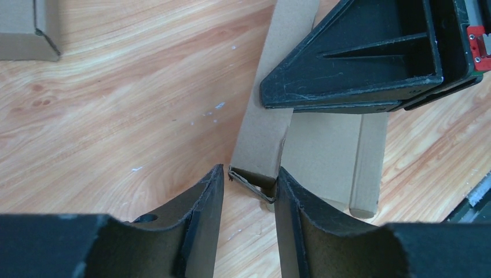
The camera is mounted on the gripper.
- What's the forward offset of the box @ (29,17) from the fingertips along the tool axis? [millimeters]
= 71
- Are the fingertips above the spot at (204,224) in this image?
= yes
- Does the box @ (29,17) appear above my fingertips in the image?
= yes
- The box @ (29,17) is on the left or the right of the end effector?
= left
